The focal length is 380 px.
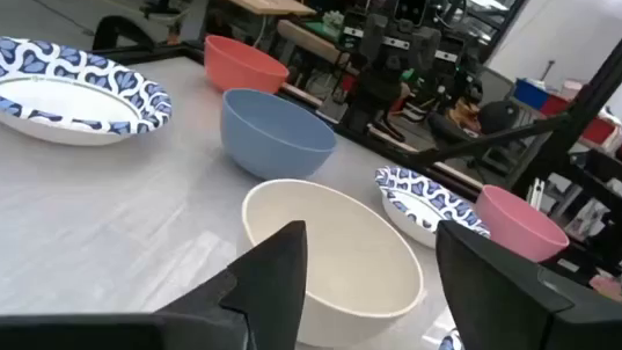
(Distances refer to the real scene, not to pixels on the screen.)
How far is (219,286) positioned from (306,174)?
1.370 ft

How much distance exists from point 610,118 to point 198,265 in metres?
4.198

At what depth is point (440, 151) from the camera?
77.0 cm

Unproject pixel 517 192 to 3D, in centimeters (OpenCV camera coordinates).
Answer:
(44.7, 3.9, 78.0)

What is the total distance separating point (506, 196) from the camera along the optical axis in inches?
25.82

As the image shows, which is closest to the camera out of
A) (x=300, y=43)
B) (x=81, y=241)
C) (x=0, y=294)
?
(x=0, y=294)

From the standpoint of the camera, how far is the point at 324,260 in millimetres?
373

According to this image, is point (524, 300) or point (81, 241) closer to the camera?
point (524, 300)

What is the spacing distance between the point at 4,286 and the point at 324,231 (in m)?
0.241

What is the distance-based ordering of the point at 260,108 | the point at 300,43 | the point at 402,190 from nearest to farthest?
the point at 260,108 → the point at 402,190 → the point at 300,43

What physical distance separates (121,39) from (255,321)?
2.474 ft

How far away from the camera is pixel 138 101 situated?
1.535ft

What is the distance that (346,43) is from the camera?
608mm

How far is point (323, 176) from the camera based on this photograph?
566 millimetres

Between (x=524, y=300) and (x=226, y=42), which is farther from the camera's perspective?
(x=226, y=42)

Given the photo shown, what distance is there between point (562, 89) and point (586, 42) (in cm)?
67.8

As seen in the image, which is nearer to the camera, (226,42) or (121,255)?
(121,255)

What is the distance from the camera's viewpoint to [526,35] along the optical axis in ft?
12.591

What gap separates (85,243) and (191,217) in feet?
0.305

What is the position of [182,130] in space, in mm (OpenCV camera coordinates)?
(-167, -58, 502)

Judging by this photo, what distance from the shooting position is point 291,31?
218.4cm

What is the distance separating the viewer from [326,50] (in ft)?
6.944

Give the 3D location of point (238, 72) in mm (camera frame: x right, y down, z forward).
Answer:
(-124, -177, 655)
